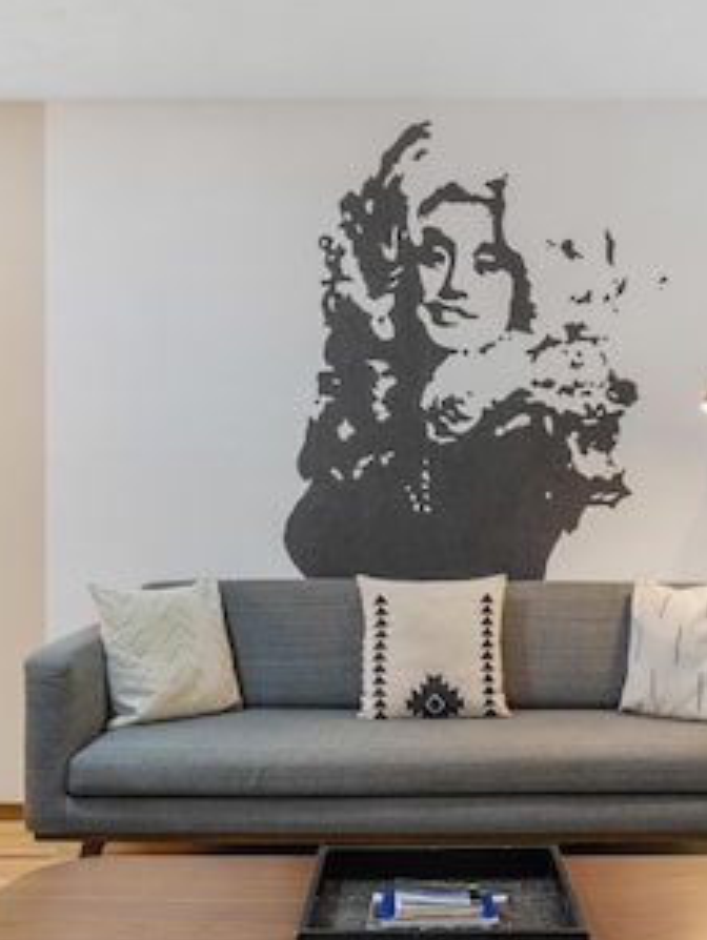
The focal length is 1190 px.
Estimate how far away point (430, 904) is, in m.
1.869
